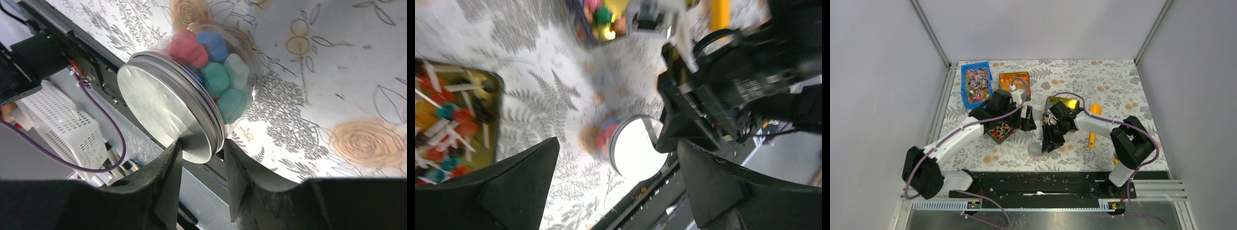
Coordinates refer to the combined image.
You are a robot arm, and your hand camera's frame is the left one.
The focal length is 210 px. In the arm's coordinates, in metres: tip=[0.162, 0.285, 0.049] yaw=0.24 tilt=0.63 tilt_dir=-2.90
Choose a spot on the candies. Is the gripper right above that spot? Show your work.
Candies: at (216, 76)
Spot straight below the gripper: (204, 142)
Offset right in the image ~ -0.003 m
Offset up in the image ~ 0.048 m
Image right, in the arm's axes = (cos(yaw), sin(yaw)) = (cos(0.24), sin(0.24)) = (0.971, 0.238)
Image up, in the arm's axes = (-sin(yaw), cos(yaw)) = (-0.238, 0.971)
Move = offset right * image right + offset up * image up = -0.003 * (0.971, 0.238) + 0.048 * (-0.238, 0.971) = (-0.014, 0.046) m
Goal = tip + move = (0.162, 0.285) + (-0.014, 0.046) = (0.148, 0.331) m
Length of the move = sqrt((-0.014)**2 + 0.046**2) = 0.048 m
Lined up (within 0.02 m)? 0.048 >= 0.02, so no
